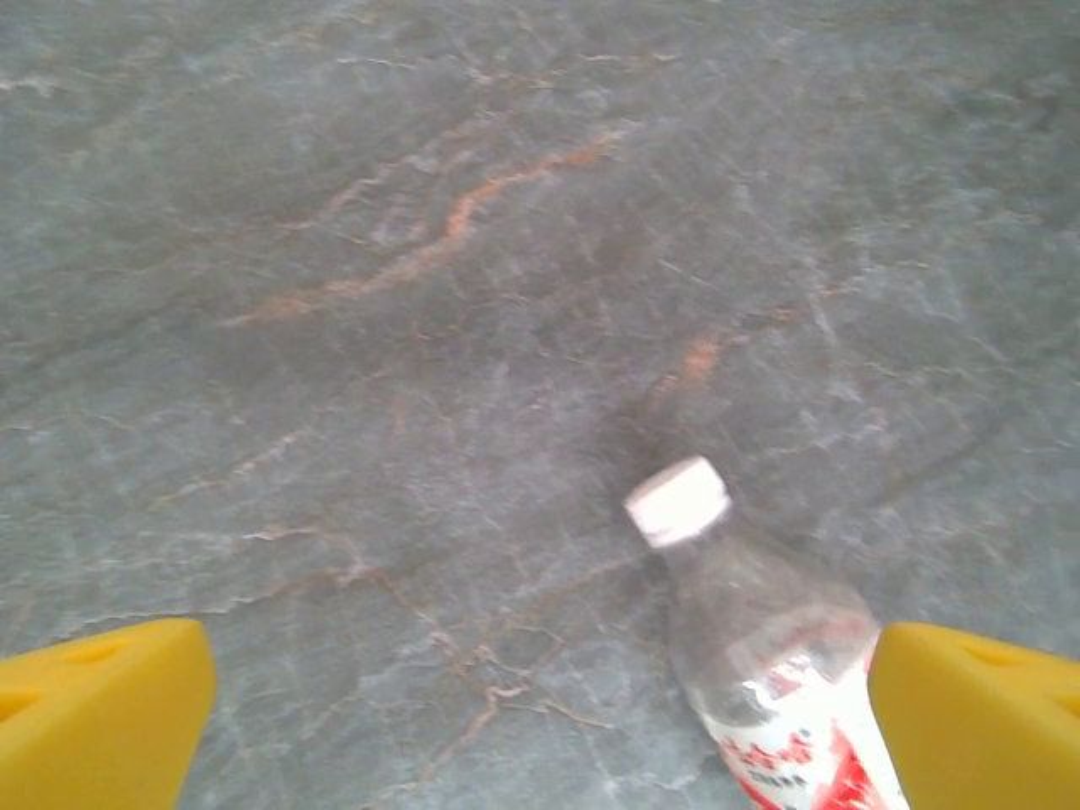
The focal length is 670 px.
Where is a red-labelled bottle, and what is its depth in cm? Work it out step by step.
Position in the image: (768, 677)
Endpoints: (677, 671), (869, 612)
Apparent span = sqrt((869 - 677)^2 + (671 - 612)^2) = 201 px
Actual span ≈ 6.5 cm
Distance from the camera = focal length * actual span / apparent span = 670 * 6.5 / 201 = 21.7 cm
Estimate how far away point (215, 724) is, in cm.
21.9
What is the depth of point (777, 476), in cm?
26.9
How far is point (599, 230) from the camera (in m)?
0.276
